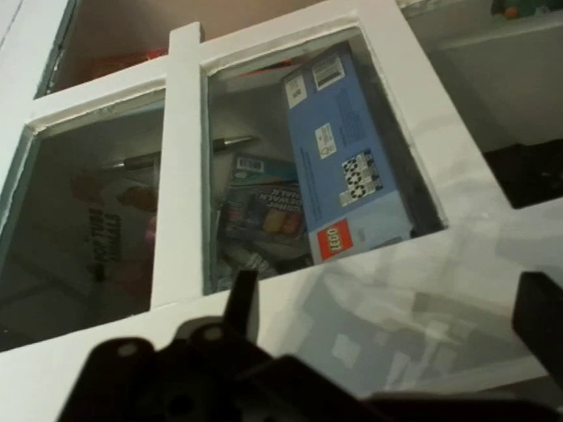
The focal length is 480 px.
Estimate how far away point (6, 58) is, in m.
0.426
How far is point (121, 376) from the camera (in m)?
0.098
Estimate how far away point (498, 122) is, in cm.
44.3
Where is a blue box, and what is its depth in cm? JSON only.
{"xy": [351, 198], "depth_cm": 27.2}
